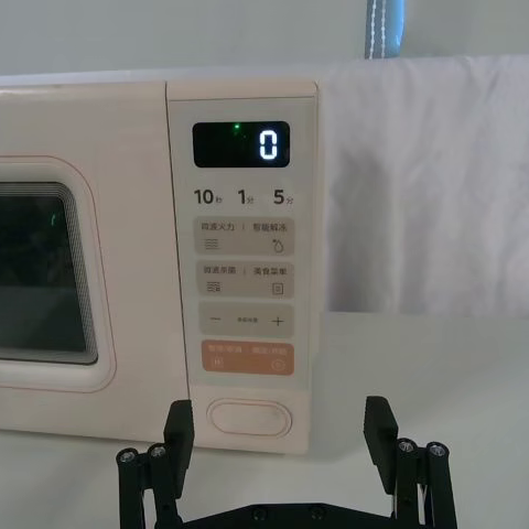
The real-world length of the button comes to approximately 6 cm.
